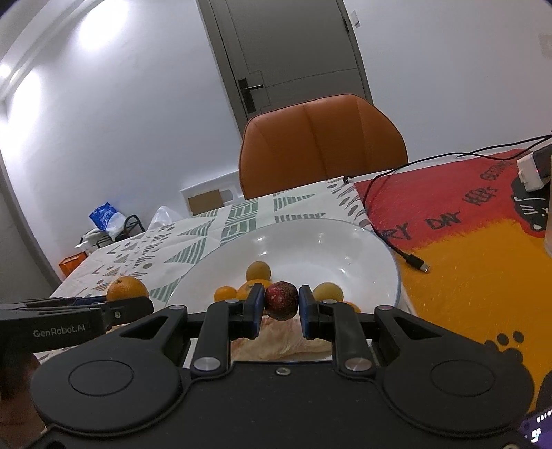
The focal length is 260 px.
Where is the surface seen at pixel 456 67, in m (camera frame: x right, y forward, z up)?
(0.638, 0.647, 0.593)

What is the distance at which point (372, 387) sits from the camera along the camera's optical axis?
0.156 ft

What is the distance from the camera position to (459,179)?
1.173 feet

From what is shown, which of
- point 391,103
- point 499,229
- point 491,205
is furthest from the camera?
point 391,103

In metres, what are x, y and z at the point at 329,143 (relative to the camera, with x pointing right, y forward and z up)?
(0.135, 0.726, 0.251)

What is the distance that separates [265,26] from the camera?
49.59 inches

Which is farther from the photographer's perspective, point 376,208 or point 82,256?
point 82,256

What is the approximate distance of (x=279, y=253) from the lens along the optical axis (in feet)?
0.93

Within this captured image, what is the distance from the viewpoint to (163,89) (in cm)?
142.5

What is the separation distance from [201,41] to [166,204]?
3.948ft

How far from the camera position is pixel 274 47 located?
133.1cm

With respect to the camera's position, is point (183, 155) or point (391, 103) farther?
point (183, 155)

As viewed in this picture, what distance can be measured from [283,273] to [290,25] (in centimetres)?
166.1

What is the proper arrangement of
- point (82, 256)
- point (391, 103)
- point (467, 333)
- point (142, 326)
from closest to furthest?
point (142, 326) < point (467, 333) < point (391, 103) < point (82, 256)

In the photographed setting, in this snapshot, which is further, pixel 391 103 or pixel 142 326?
pixel 391 103

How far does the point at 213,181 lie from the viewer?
5.579 feet

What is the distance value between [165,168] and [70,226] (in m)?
1.30

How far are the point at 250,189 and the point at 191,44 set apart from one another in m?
1.37

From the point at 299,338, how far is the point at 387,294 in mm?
71

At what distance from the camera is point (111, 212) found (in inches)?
68.70

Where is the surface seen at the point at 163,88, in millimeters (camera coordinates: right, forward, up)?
(-815, 1425, 943)

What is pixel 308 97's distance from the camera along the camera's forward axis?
58.48 inches

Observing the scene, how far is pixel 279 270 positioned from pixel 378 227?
5.54 inches
